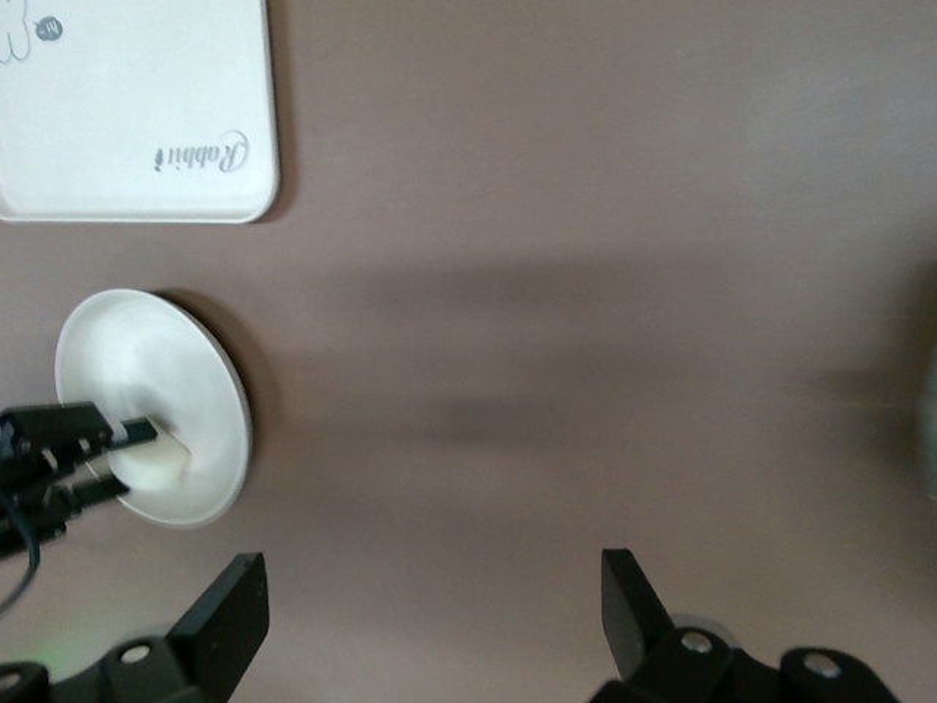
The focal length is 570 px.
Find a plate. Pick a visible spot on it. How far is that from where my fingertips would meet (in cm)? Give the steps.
Where the fingertips would meet: at (434, 560), depth ≈ 16.4 cm
Plate: at (135, 355), depth ≈ 46.4 cm
Forward = object depth - fingertip depth = 46.4 - 16.4 = 30.0 cm
Right of the fingertips ≈ -26.7 cm
Down from the fingertips ≈ -5.9 cm
Total distance = sqrt(forward^2 + right^2 + down^2) = sqrt(30.0^2 + (-26.7)^2 + (-5.9)^2) = 40.6 cm
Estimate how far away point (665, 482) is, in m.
0.34
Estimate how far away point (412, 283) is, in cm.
36.9
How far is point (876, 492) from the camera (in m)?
0.30
